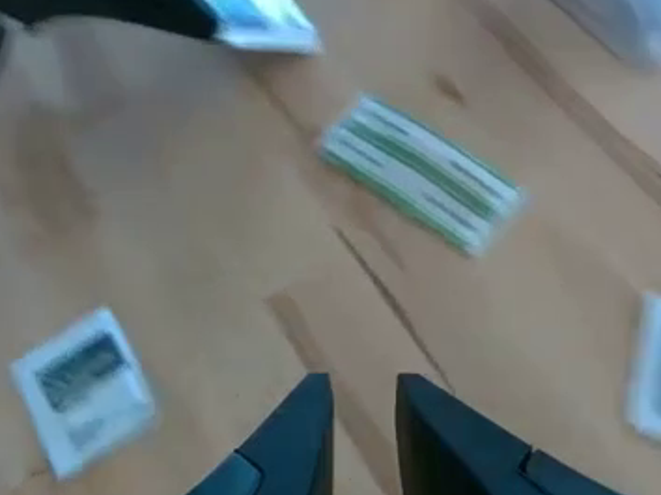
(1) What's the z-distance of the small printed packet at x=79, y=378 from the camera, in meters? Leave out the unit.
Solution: 0.26
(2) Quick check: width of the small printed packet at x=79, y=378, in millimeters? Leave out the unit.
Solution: 51
